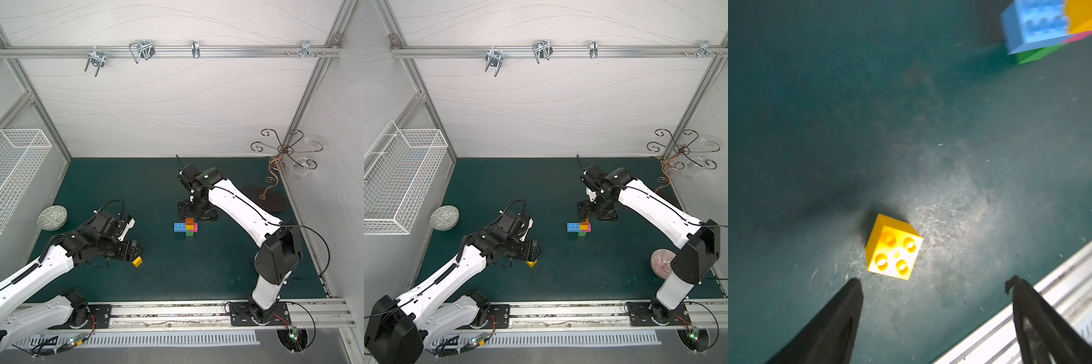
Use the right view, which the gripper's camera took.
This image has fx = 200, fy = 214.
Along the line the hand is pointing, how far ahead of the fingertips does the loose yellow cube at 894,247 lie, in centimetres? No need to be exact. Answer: 4 centimetres
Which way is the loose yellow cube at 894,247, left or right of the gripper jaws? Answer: left
